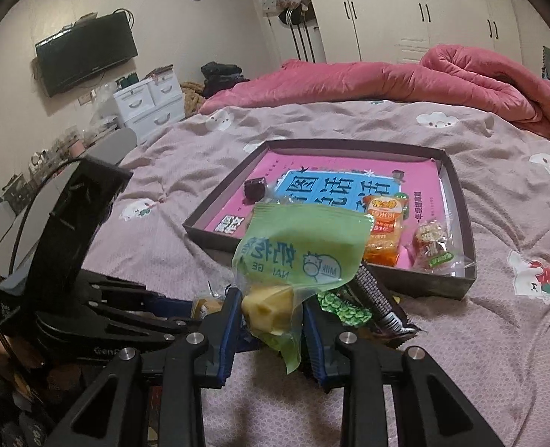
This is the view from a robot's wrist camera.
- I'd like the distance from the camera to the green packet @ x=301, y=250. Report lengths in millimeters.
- The green packet @ x=301, y=250 sits about 107 mm away.
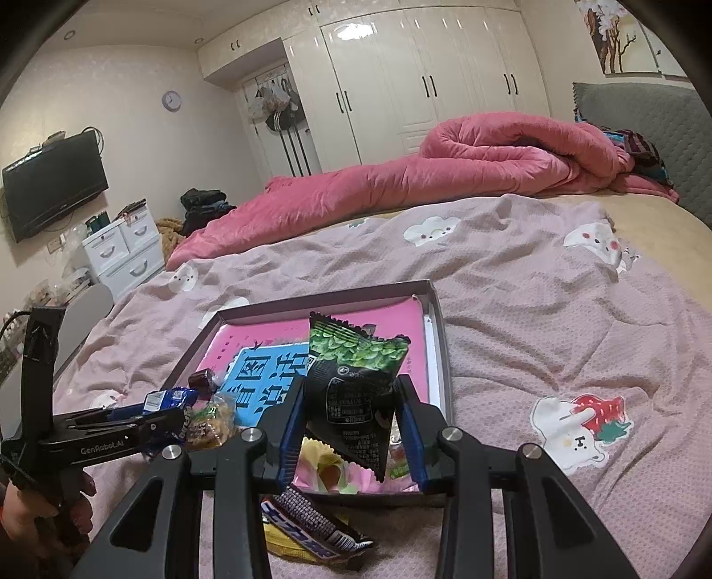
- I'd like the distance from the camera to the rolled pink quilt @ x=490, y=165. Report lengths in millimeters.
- The rolled pink quilt @ x=490, y=165 sits about 588 mm away.
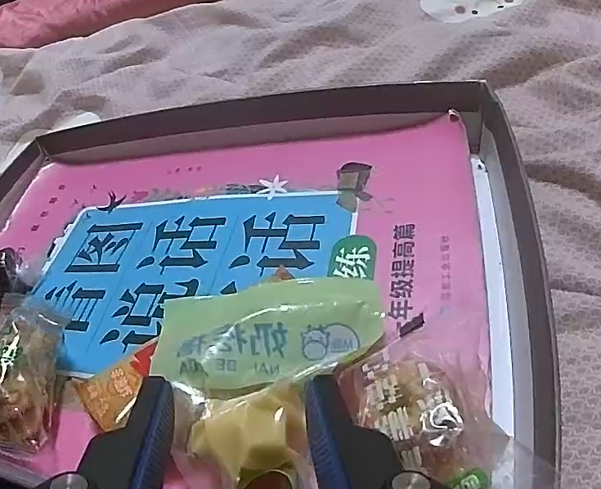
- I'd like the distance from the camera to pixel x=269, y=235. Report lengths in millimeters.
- Pixel x=269, y=235 sits about 236 mm away.
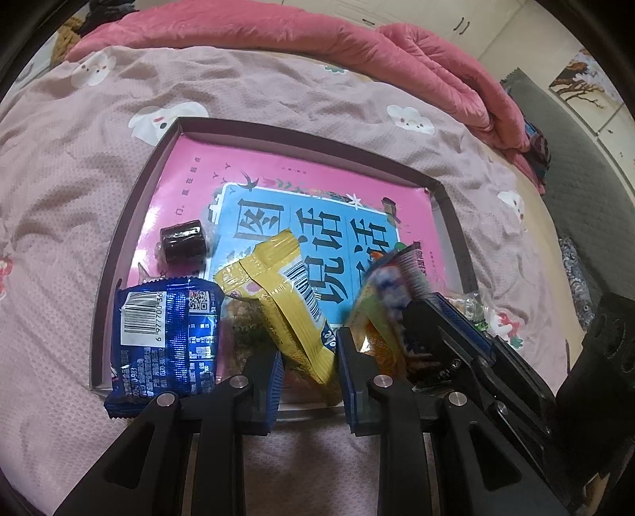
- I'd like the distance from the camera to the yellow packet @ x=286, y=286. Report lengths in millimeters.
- The yellow packet @ x=286, y=286 sits about 97 mm away.
